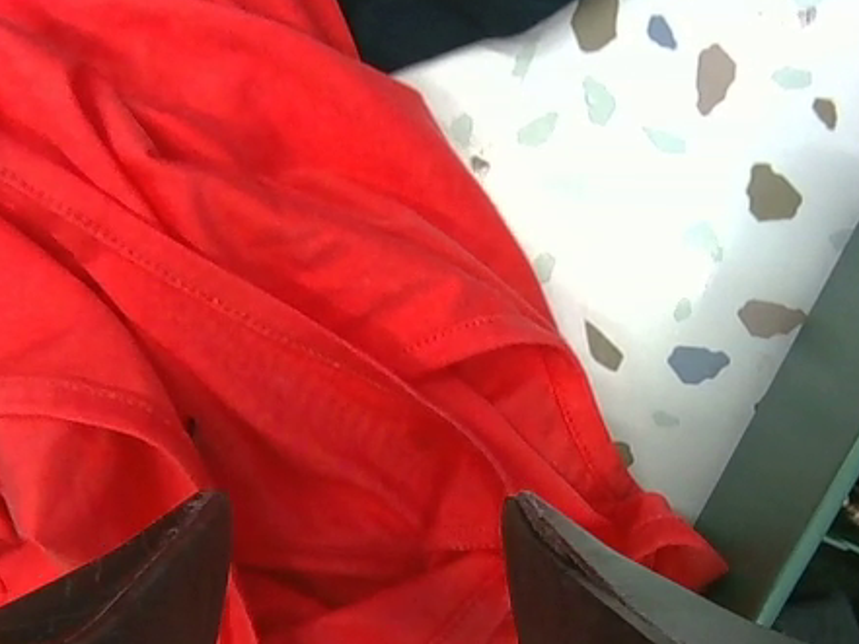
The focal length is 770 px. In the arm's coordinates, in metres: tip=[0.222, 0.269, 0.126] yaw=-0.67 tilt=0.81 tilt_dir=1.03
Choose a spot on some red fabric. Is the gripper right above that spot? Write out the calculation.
Red fabric: at (84, 197)
Spot straight below the gripper: (394, 470)
Error right in the picture ≈ -0.070 m
Error up in the picture ≈ 0.068 m
Picture right, in the arm's axes = (cos(yaw), sin(yaw)) = (cos(-0.67), sin(-0.67)) = (0.784, -0.621)
Picture up, in the arm's axes = (-sin(yaw), cos(yaw)) = (0.621, 0.784)
Move = error right * picture right + error up * picture up = -0.070 * (0.784, -0.621) + 0.068 * (0.621, 0.784) = (-0.013, 0.097) m
Target = tip + move = (0.222, 0.269) + (-0.013, 0.097) = (0.209, 0.366) m
Distance to move = sqrt((-0.013)^2 + 0.097^2) = 0.098 m
Lined up (within 0.02 m)? 0.098 >= 0.02, so no
